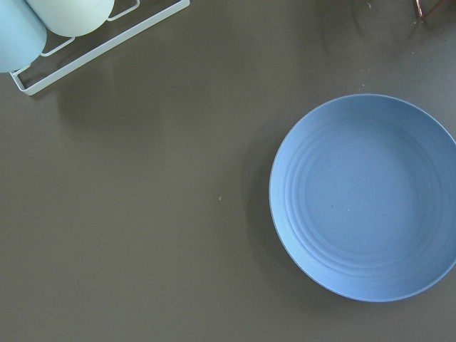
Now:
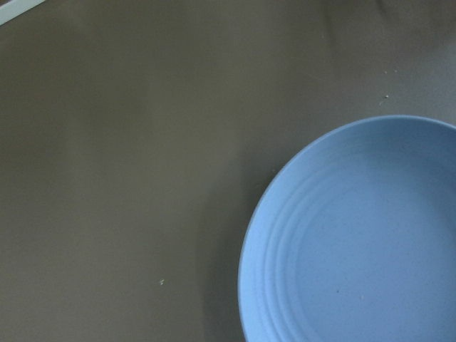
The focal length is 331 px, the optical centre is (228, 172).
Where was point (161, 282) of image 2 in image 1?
[219, 198]
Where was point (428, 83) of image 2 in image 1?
[390, 76]
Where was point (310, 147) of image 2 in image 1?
[312, 113]
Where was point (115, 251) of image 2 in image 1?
[191, 180]
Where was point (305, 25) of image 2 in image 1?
[309, 42]
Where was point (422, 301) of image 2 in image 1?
[388, 215]
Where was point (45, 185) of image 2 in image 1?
[149, 140]
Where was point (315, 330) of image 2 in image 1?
[318, 231]
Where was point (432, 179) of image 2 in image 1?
[394, 137]
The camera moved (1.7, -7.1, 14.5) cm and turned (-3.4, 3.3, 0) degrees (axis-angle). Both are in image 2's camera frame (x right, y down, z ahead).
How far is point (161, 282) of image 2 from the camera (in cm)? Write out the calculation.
Match in image 1: (219, 198)
Lens distortion: small
Without the rotation = (219, 198) rotated by (3.4, -3.3, 0) degrees = (200, 178)
Disparity in y = 178 - 282 = -104 px
Pixels from centre = 178 - 172 = 6 px
Depth = (focal length · move down - pixels from centre · move ahead) / disparity = (331 · (-7.1) - 6 · 14.5) / (-104) = (-2350.1 - 87) / (-104) = -2437.1 / (-104) = 23.4 cm
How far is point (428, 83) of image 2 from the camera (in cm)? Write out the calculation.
Match in image 1: (390, 76)
Lens distortion: small
Without the rotation = (390, 76) rotated by (3.4, -3.3, 0) degrees = (370, 57)
Disparity in x = 370 - 428 = -58 px
Pixels from centre = 370 - 228 = 142 px
Depth = (focal length · move right - pixels from centre · move ahead) / disparity = (331 · 1.7 - 142 · 14.5) / (-58) = (562.7 - 2059) / (-58) = -1496.3 / (-58) = 25.8 cm
